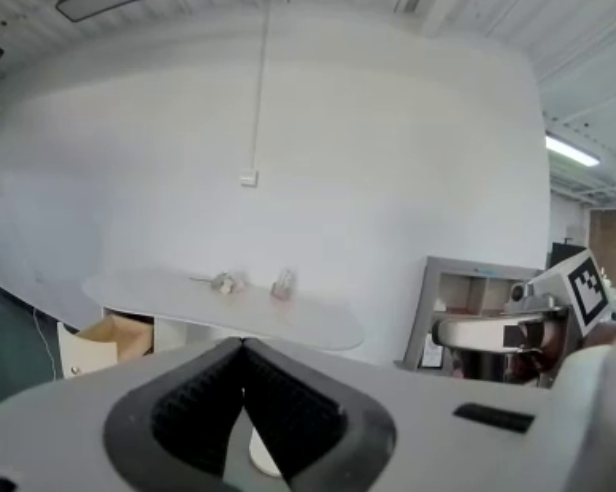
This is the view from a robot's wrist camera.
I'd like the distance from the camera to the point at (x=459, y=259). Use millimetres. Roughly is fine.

1347

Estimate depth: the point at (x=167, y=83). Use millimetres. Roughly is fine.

1165

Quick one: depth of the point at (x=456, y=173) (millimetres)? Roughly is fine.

1312

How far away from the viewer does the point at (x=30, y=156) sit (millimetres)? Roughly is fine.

1107

